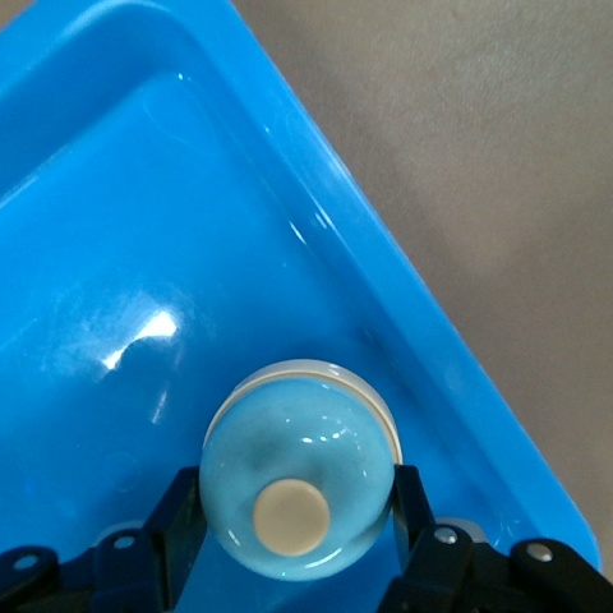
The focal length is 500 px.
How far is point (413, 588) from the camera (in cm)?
8.9
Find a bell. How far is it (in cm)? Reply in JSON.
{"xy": [299, 487], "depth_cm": 12.3}
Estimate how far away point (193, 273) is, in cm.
18.2
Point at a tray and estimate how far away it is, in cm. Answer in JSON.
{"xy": [73, 254], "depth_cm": 18.3}
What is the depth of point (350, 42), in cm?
17.0
